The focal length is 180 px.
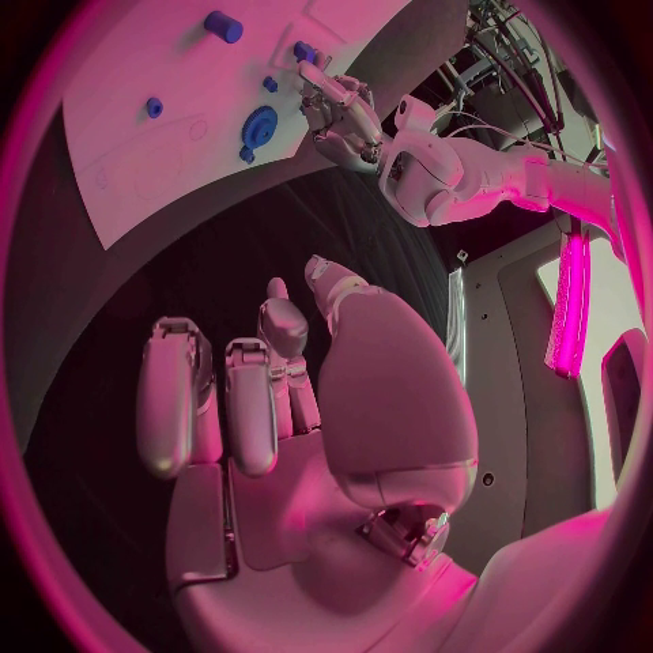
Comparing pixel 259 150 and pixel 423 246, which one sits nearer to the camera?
pixel 259 150

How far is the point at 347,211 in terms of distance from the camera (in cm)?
101.2

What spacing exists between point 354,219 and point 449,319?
190.9cm

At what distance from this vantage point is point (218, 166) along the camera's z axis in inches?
8.39

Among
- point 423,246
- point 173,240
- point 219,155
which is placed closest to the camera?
point 219,155

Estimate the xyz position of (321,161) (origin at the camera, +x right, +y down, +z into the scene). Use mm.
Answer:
(0, -425, 497)

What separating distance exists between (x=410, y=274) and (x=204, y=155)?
5.323 ft

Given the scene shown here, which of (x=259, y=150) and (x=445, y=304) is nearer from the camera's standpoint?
(x=259, y=150)

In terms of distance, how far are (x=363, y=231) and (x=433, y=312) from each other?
122.4cm

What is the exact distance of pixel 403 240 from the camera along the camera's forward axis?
5.048 ft

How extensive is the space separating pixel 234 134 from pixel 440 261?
313.3 cm

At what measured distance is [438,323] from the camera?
1845mm

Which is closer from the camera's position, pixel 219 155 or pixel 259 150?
pixel 219 155

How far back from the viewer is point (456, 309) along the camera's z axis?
215.8 cm

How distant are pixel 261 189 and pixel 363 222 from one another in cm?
88.6

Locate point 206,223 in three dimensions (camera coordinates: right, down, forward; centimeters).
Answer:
(-23.7, -16.8, 30.8)

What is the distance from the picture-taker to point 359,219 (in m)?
1.085

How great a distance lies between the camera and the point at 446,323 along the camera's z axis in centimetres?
209.9

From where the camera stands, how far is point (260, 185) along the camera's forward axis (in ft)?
1.211

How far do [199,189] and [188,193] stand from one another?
0.071 feet

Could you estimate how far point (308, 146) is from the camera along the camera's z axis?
384 millimetres

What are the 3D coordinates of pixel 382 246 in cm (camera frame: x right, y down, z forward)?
(44.2, -45.9, 123.1)

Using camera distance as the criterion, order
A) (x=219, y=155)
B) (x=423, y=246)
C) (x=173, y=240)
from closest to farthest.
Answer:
(x=219, y=155), (x=173, y=240), (x=423, y=246)
